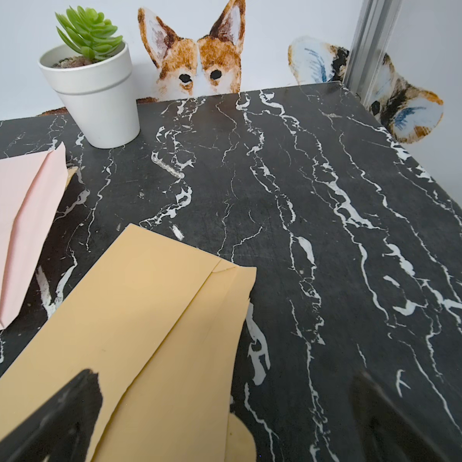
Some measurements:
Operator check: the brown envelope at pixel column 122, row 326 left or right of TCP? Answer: left
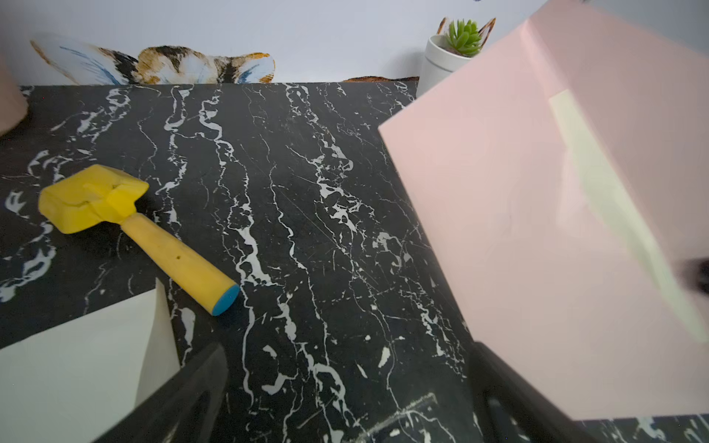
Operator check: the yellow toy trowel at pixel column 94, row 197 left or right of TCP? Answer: left
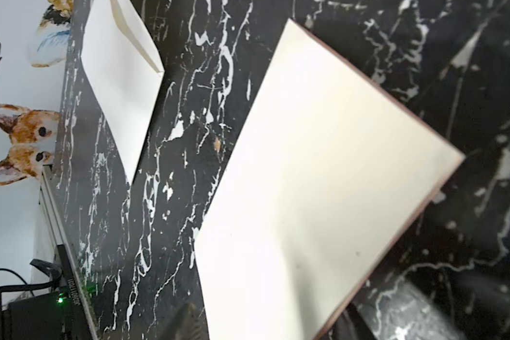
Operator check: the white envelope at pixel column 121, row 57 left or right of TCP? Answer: left
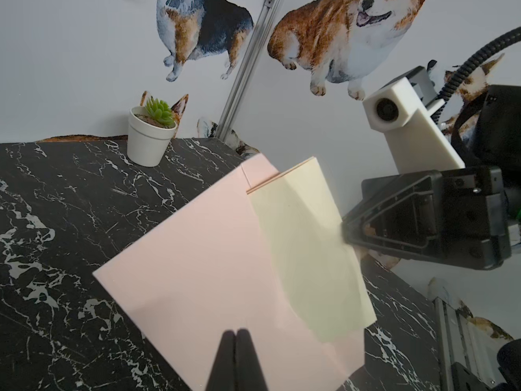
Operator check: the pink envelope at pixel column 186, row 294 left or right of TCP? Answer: left
